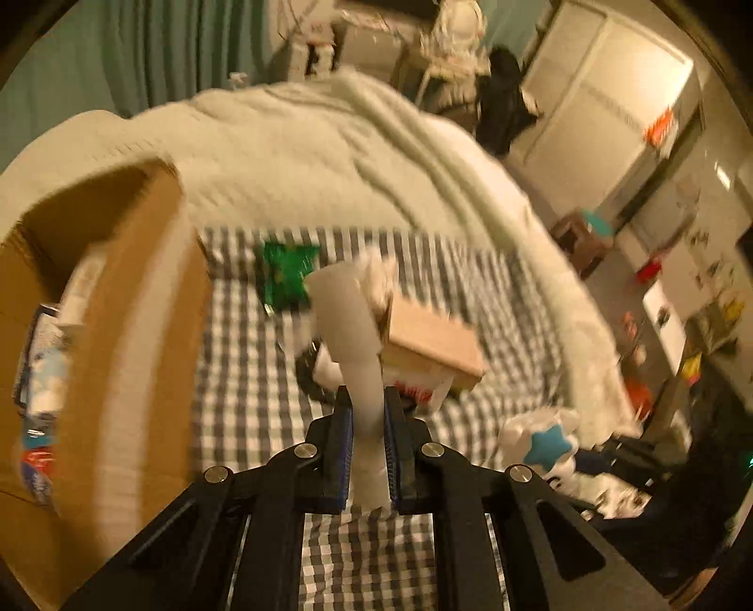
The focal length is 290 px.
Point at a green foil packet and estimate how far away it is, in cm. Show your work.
Position in the image: (285, 275)
Opposite edges: (284, 309), (291, 244)
Size in pixels = sqrt((291 - 284)^2 + (309 - 244)^2) = 65 px
Actual size ≈ 6.8 cm
Distance = focal length * actual size / size in pixels = 290 * 6.8 / 65 = 30.3 cm
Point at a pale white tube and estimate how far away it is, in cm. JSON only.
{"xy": [351, 325], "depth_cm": 10.5}
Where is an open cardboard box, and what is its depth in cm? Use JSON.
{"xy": [141, 301], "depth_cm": 11.7}
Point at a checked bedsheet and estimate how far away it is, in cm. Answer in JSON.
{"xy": [245, 357], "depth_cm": 25.6}
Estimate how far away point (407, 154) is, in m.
0.43
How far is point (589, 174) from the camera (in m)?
1.48
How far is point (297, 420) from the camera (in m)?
0.22
